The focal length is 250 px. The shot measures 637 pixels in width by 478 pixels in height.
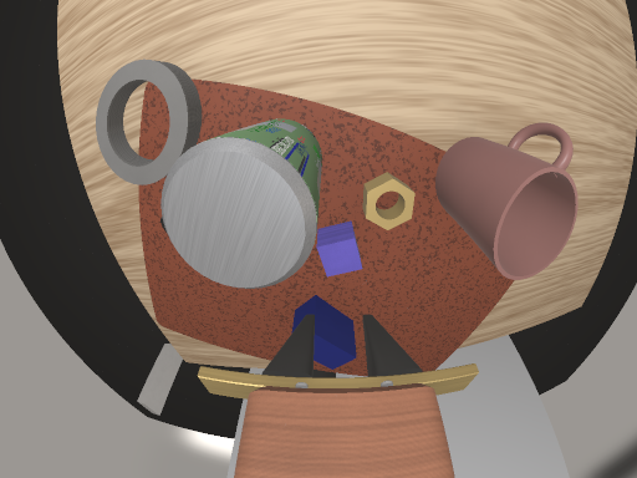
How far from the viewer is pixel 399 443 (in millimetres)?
62

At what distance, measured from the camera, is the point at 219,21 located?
13.6 cm

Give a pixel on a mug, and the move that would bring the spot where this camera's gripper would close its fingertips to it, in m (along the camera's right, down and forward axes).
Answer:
(493, 186), offset (0.092, -0.074, -0.012)

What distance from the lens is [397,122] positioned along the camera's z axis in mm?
178

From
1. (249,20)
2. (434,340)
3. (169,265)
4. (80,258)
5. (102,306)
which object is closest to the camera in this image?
(249,20)

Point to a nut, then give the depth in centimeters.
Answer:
(396, 210), 20.4 centimeters

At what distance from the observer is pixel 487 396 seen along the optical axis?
450mm

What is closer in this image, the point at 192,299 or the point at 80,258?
the point at 192,299

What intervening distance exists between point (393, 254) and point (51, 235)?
2626 mm

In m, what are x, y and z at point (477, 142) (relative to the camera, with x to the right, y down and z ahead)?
(0.125, -0.076, 0.160)

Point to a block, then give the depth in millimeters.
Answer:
[339,249], 200 millimeters

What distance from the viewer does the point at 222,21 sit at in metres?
0.136

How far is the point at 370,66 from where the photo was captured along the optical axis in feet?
0.514

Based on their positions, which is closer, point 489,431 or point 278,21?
point 278,21

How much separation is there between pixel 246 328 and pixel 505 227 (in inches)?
12.22

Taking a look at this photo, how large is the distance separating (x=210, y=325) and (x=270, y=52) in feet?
1.045

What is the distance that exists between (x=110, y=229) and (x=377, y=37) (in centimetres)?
34.5

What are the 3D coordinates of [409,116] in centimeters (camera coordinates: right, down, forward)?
(7.3, -9.7, 17.4)

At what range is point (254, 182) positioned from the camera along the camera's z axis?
8.1 cm

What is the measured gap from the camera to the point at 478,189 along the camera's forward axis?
13.5 cm

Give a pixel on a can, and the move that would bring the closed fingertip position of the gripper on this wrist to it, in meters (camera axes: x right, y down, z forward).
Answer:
(246, 203), offset (-0.036, -0.055, -0.049)
